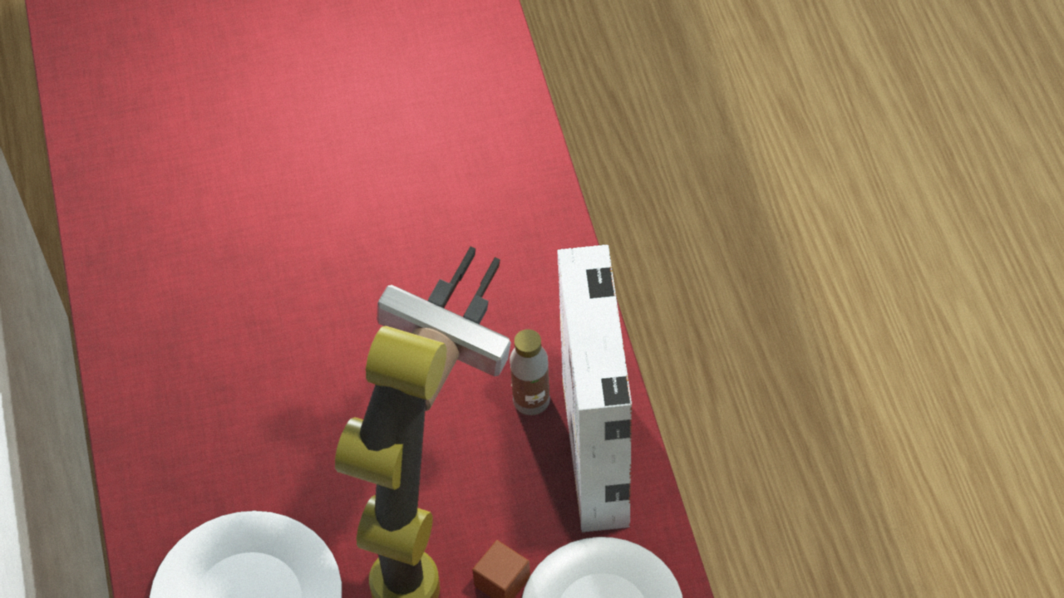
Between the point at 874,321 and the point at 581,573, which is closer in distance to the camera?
the point at 581,573

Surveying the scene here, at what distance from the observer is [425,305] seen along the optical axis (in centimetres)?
218.9

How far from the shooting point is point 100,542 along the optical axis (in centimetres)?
326.5

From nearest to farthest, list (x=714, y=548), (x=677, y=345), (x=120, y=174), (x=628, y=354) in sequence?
(x=628, y=354), (x=120, y=174), (x=714, y=548), (x=677, y=345)

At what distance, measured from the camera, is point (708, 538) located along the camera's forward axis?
3.24 meters

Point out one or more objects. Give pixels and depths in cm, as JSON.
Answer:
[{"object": "box", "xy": [595, 388], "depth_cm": 214.3}]

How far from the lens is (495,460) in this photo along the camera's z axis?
240.9 cm

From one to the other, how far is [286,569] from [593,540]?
1.125ft

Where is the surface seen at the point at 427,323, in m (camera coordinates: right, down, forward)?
(-0.108, 0.025, 2.179)

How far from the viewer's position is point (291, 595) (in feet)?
7.60

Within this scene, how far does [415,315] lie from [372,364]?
0.15m

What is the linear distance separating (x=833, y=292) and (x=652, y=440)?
1136mm

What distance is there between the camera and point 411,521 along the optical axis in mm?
2175

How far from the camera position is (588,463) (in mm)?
2223

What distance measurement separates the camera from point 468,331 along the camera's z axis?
85.79 inches

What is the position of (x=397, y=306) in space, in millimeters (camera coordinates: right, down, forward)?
(-140, 7, 2186)

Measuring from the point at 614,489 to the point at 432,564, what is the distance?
0.22 meters

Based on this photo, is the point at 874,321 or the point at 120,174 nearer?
the point at 120,174
